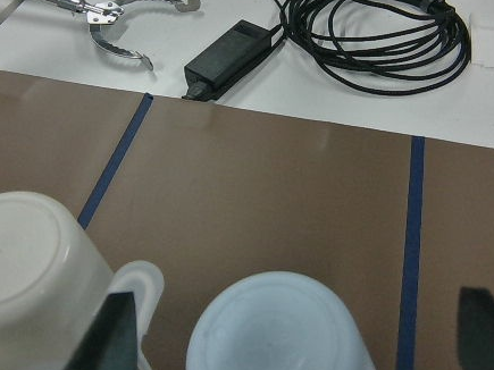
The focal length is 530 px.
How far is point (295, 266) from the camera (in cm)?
35.9
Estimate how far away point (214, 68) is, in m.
0.57
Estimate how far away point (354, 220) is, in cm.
38.2
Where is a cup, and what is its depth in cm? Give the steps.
Pixel: (277, 328)
Opposite edges: (194, 328), (357, 328)
Size in pixels = 357 - 194 = 163 px
Physical size: about 5.6 cm
Distance from the camera = focal length * physical size / size in pixels = 530 * 5.6 / 163 = 18.2 cm
